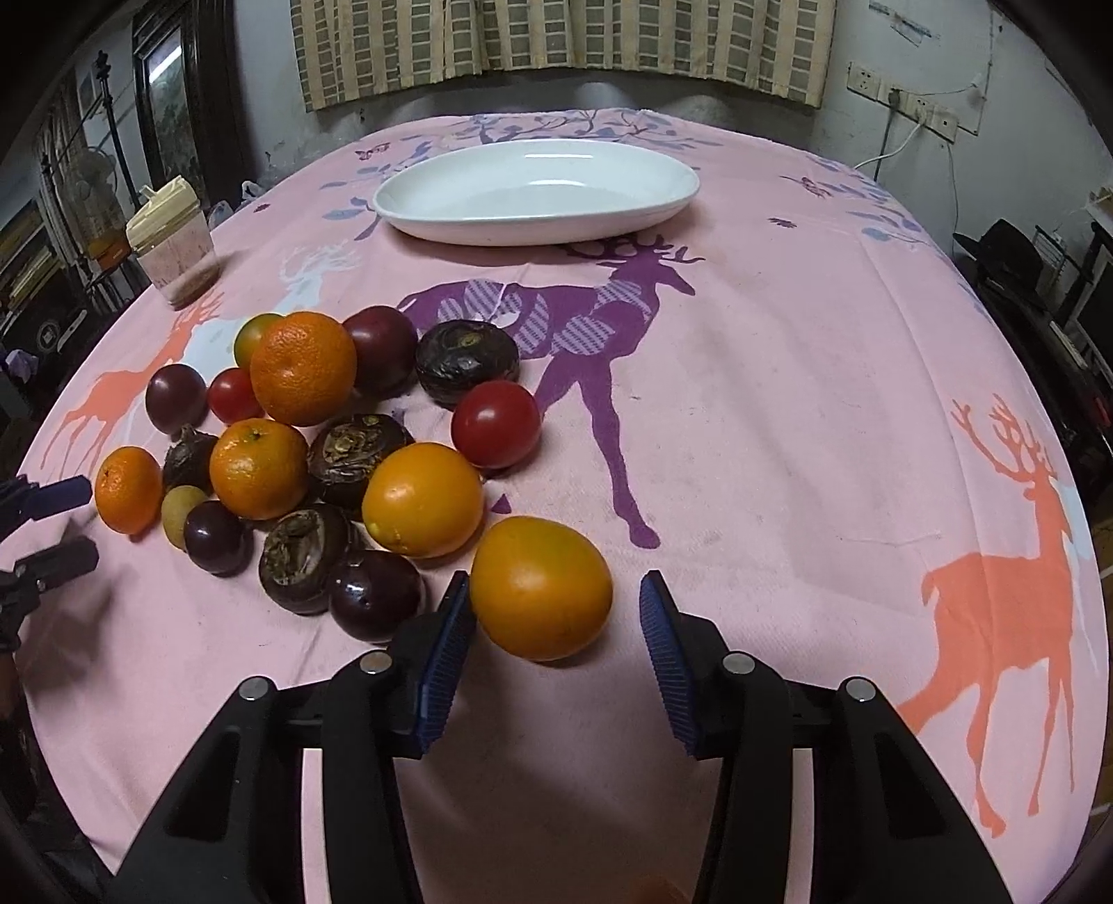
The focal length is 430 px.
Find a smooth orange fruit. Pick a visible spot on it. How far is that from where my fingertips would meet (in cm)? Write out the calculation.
Where the fingertips would meet: pixel (562, 592), depth ≈ 12.9 cm
Smooth orange fruit: pixel (539, 585), depth ≈ 10.0 cm
Forward = object depth - fingertip depth = 10.0 - 12.9 = -2.9 cm
Right of the fingertips ≈ -0.6 cm
Down from the fingertips ≈ -1.0 cm
Total distance = √(forward² + right² + down²) = √((-2.9)² + (-0.6)² + (-1.0)²) = 3.1 cm
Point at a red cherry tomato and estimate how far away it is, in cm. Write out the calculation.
Location: (496, 422)
Opposite edges: (466, 394), (527, 455)
Size in the image = √((527 - 466)² + (455 - 394)²) = 86 px
True size ≈ 3.0 cm
Distance from the camera = focal length × true size / size in the image = 430 × 3.0 / 86 = 15.0 cm
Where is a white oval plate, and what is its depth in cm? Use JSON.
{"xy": [535, 190], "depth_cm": 31.1}
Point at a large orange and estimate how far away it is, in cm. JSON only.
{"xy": [303, 359], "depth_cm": 12.9}
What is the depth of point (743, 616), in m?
0.119
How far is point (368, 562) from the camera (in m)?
0.110
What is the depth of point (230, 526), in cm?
12.5
